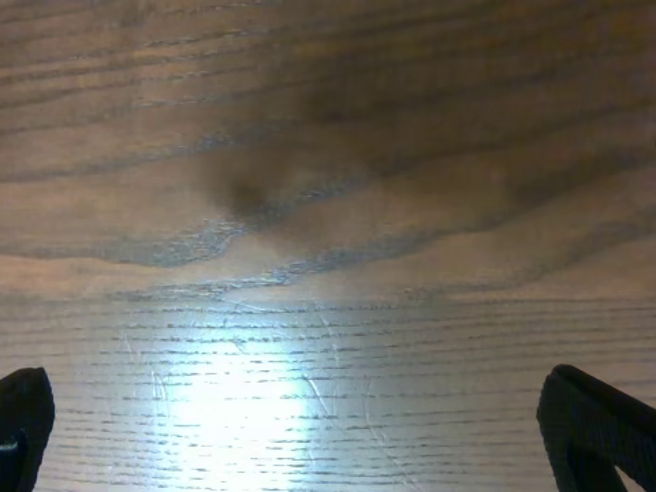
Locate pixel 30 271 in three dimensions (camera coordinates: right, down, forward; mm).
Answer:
(-116, 10, 165)

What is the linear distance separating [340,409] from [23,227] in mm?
138

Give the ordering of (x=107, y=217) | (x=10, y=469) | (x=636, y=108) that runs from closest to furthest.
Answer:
(x=10, y=469) < (x=636, y=108) < (x=107, y=217)

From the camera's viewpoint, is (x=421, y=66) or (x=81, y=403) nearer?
(x=421, y=66)

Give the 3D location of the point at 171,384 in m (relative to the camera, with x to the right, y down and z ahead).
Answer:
(-0.060, 0.053, 0.165)

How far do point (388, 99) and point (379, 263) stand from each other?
0.05 meters

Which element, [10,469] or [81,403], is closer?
[10,469]

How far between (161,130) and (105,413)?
11.3cm

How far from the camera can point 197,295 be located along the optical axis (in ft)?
0.52

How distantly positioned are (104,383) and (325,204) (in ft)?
0.37

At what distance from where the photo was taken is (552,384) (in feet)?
0.28

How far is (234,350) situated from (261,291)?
0.082 feet

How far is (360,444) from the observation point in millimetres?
161

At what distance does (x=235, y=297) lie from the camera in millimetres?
158

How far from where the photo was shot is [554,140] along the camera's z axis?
141 mm

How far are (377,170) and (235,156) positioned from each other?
4.9 cm

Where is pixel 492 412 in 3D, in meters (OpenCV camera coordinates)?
(0.056, 0.057, 0.155)

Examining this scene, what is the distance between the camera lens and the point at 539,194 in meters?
0.14

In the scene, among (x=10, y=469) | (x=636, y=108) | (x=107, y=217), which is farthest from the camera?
(x=107, y=217)

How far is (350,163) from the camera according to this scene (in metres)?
0.15

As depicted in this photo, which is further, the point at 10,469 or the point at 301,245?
the point at 301,245

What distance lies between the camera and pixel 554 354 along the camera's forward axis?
150 mm

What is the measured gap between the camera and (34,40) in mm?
152
